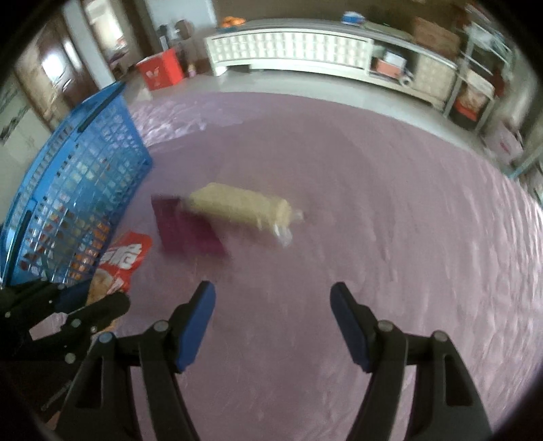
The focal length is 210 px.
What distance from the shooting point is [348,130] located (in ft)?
0.74

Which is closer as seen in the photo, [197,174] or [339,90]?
[197,174]

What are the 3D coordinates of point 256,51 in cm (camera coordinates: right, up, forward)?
(-10.8, 122.4, 102.7)

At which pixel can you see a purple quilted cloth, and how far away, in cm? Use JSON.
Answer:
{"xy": [390, 237], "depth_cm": 16.5}

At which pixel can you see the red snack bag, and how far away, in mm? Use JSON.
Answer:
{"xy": [124, 259], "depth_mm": 123}

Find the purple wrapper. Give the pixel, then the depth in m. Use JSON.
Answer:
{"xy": [186, 227], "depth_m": 0.186}

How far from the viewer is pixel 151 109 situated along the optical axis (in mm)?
321

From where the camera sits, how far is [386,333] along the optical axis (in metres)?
0.07

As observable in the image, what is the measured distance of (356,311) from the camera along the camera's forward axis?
0.08m

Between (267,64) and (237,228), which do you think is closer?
(237,228)

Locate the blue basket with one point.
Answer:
(78, 203)

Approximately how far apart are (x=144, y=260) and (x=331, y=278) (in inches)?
7.01

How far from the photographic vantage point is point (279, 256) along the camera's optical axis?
0.558ft

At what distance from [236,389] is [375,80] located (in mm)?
1537

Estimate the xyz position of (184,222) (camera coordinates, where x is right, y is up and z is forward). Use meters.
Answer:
(-0.085, 0.007, 0.188)

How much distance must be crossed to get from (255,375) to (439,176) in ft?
0.94

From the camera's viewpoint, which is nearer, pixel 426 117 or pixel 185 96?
pixel 185 96

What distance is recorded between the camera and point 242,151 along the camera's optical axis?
22.6 centimetres

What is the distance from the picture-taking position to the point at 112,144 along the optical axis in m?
0.16

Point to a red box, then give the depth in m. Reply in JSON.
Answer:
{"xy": [159, 69], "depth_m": 1.169}

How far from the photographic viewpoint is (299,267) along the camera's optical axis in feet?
0.54

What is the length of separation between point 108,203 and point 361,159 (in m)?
0.29
